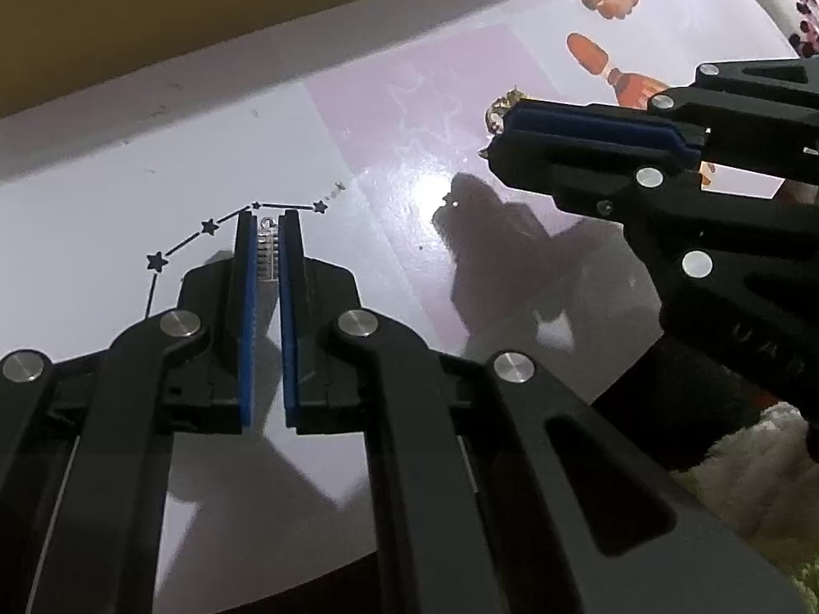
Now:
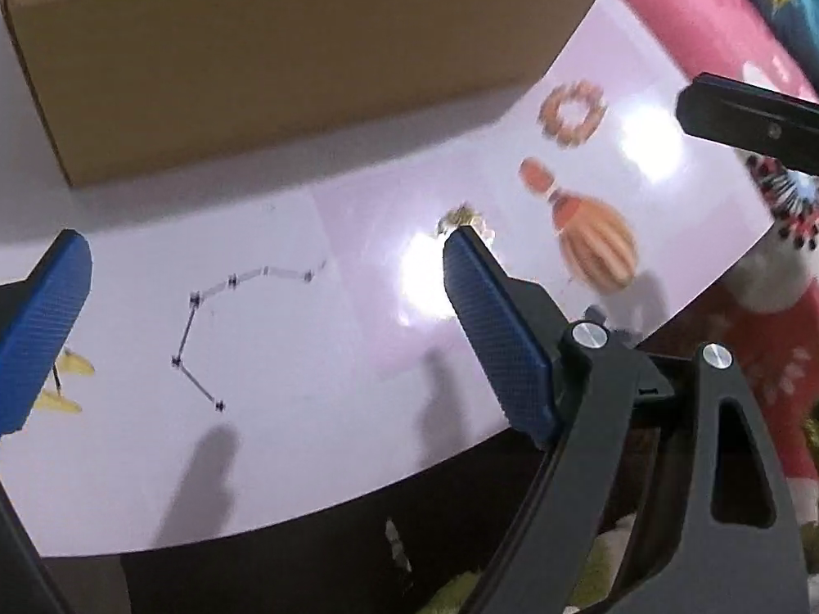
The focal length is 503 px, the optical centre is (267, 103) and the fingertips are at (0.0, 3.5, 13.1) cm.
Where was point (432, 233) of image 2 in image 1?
[481, 129]
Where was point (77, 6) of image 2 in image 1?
out of view
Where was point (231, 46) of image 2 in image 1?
out of view
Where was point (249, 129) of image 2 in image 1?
[211, 4]
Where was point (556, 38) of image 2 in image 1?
out of view
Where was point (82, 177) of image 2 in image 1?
out of view
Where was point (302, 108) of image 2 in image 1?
out of view
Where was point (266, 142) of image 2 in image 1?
[237, 29]
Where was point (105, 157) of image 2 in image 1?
[12, 70]
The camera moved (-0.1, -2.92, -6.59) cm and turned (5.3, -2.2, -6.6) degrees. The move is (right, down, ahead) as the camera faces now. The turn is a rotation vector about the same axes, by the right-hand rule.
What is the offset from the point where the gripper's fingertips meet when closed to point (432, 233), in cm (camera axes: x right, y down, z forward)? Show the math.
Same point in image 1: (481, 129)
Lens distortion: small
Without the rotation = (481, 129) rotated by (-5.3, 2.2, 6.6) degrees = (500, 203)
Parallax in x = 500 − 432 = 68 px
Pixels from centre = 500 − 267 = 233 px
Depth = (focal length × move right − pixels from centre × move ahead) / parallax = (503 × (-0.1) − 233 × (-6.59)) / 68 = (-50.3 − (-1535.47)) / 68 = 1485.17 / 68 = 21.8 cm
Right of the camera ≈ 7.6 cm
Down from the camera ≈ 6.0 cm
From the fingertips = (right, down, depth) − fingertips = (7.6, 6.0, 21.8) − (0.0, 3.5, 13.1) = (7.6, 2.5, 8.7) cm
Is that point where the fingertips would close? no
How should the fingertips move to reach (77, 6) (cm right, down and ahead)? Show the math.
Same point in image 1: out of view, so can't triangulate
Depth ≈ 13.7 cm
Right of the camera ≈ -5.5 cm
Down from the camera ≈ -2.8 cm
From the fingertips = (right, down, depth) − fingertips = (-5.5, -2.8, 13.7) − (0.0, 3.5, 13.1) = (-5.5, -6.3, 0.6) cm
Is that point where the fingertips would close? no
